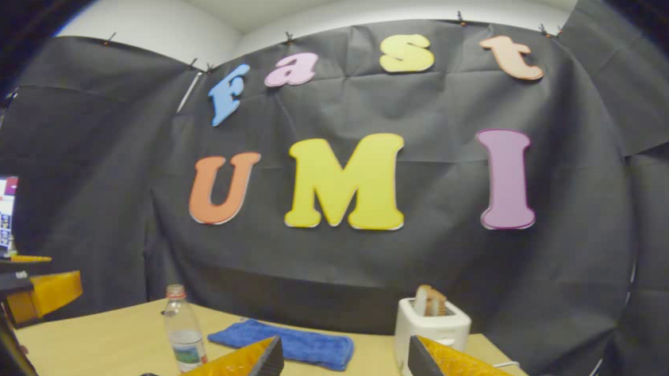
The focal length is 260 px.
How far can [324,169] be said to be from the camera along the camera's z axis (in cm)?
72.9

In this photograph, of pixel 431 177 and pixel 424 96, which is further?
pixel 424 96

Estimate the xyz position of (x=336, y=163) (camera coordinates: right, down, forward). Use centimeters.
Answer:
(0.6, -8.2, 72.3)

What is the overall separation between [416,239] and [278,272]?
39.7cm

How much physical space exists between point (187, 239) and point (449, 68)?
112.2cm

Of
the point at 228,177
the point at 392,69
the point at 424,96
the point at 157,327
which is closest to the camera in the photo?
the point at 157,327

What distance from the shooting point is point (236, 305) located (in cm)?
69.5

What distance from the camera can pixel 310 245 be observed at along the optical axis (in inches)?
26.58

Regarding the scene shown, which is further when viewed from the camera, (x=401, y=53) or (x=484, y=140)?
(x=401, y=53)

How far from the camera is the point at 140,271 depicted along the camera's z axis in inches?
30.60

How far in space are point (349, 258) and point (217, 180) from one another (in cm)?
57.1

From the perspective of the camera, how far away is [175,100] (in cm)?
108.6

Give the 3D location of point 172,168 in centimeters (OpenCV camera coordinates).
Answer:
(-71.3, -13.0, 96.0)

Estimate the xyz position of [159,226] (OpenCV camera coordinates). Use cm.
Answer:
(-73.4, 14.3, 86.5)

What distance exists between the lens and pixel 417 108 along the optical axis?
0.693m

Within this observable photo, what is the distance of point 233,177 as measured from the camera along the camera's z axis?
0.836 metres

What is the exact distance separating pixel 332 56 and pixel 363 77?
0.211 m

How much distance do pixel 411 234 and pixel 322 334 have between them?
372 millimetres

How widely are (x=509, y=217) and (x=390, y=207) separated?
303 mm

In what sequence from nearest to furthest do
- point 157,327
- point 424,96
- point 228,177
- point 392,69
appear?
point 157,327, point 424,96, point 392,69, point 228,177

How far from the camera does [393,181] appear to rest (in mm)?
646

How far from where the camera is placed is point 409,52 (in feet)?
2.536

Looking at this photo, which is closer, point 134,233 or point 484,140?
point 484,140
